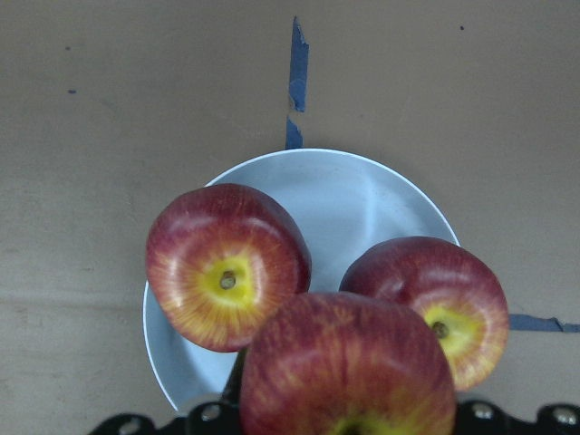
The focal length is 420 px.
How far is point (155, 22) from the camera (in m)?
0.235
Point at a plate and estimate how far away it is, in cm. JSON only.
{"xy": [349, 203], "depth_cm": 24.3}
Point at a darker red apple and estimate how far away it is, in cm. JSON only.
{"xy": [228, 257], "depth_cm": 17.7}
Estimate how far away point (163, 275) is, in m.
0.177
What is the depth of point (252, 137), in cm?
24.2
